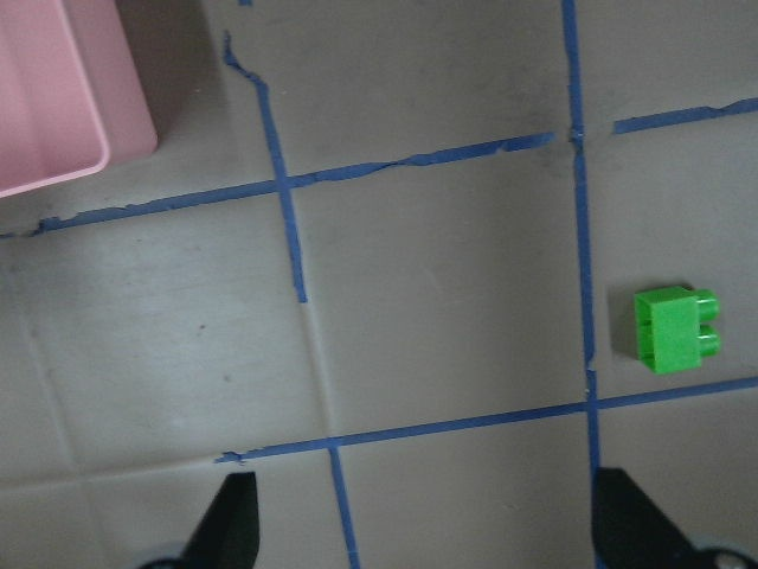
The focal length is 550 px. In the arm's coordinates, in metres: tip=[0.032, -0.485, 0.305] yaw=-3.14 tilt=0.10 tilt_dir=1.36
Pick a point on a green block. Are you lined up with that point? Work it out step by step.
Green block: at (675, 340)
Where the gripper would land: (403, 276)
Offset right in the image: about 0.220 m
Offset up in the image: about -0.051 m
Image right, in the arm's axes = (cos(yaw), sin(yaw)) = (cos(-3.14), sin(-3.14)) = (-1.000, -0.002)
Image up, in the arm's axes = (-sin(yaw), cos(yaw)) = (0.002, -1.000)
Move = offset right * image right + offset up * image up = 0.220 * (-1.000, -0.002) + (-0.051) * (0.002, -1.000) = (-0.220, 0.051) m
New position = tip + move = (0.032, -0.485) + (-0.220, 0.051) = (-0.188, -0.434) m
Distance to move = sqrt((-0.220)^2 + 0.051^2) = 0.226 m
Lined up (within 0.02 m)? 0.226 >= 0.02, so no
